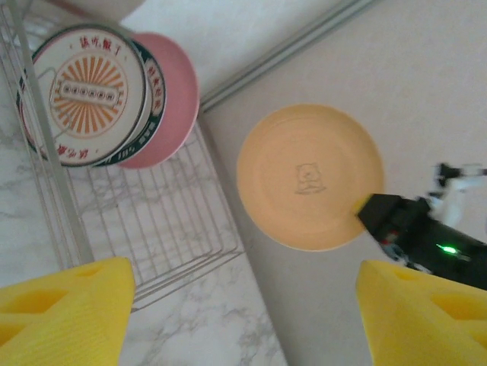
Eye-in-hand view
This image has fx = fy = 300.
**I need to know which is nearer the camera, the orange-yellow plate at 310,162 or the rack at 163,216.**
orange-yellow plate

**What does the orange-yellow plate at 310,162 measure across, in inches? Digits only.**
6.6

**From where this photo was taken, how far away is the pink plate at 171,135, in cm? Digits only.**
40.3

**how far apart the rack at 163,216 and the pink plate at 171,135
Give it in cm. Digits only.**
19.3

